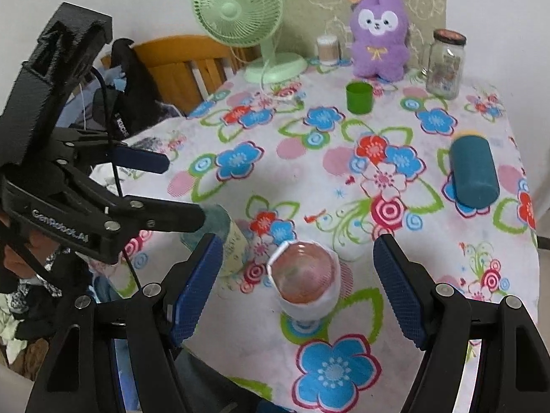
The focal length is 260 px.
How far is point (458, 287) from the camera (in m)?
0.230
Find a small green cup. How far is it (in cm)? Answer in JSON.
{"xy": [358, 92], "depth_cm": 47.9}
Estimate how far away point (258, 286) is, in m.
0.276
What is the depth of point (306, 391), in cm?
18.5
